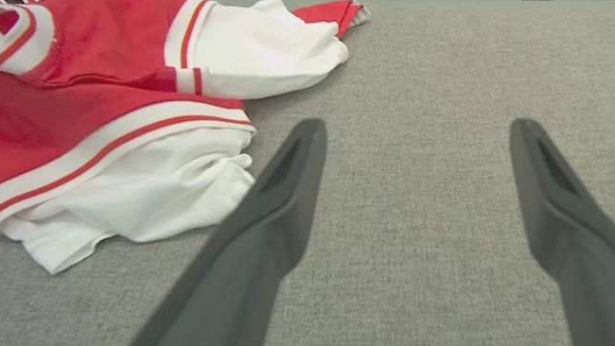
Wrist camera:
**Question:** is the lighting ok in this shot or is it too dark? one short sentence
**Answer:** The lighting is fine, bright and fairly even.

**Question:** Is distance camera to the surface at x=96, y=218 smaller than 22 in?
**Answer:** Yes

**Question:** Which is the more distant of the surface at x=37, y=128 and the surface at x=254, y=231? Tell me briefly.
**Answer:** The surface at x=37, y=128, it's more distant.

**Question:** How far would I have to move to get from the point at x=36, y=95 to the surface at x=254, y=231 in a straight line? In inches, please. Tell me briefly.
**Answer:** approx 7.8 in

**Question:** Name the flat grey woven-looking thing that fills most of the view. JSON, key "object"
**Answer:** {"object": "fabric-covered surface"}

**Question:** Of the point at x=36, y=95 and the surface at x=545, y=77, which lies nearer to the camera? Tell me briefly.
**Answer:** The point at x=36, y=95, it seems.

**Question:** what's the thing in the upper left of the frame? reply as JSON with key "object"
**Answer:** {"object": "garment"}

